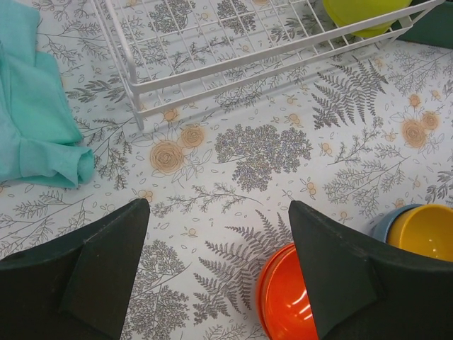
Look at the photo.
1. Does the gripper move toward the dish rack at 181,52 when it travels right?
no
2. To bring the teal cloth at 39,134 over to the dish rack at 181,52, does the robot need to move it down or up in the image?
up
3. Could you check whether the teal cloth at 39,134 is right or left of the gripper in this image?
left
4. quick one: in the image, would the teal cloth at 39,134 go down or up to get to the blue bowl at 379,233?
down
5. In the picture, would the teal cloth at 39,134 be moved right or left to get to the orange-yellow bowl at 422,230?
right
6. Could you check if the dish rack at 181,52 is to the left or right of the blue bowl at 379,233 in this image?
left
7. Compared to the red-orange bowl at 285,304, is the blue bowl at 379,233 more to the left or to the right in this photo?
right
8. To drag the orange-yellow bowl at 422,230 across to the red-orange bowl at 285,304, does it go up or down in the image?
down
